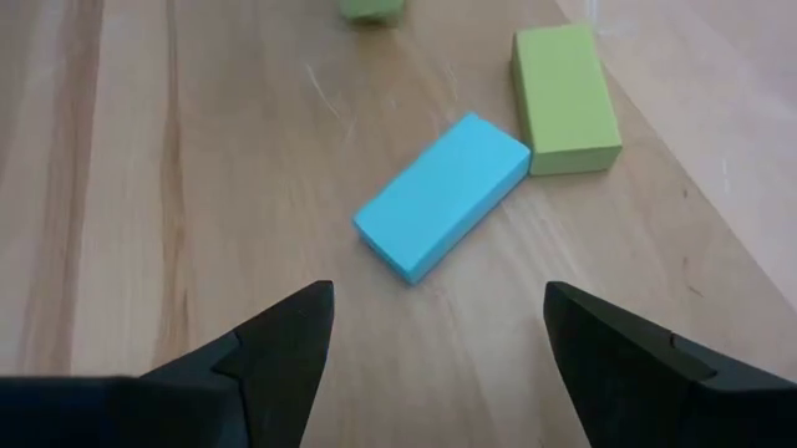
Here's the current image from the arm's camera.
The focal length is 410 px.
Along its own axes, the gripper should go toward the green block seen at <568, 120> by 4.9 centimeters to the right and 4.1 centimeters up.
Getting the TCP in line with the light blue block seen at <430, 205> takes 0.0 centimeters to the left and 1.4 centimeters up.
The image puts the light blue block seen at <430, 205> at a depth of 13.7 centimeters.
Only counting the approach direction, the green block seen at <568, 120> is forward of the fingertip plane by 5.0 centimeters.
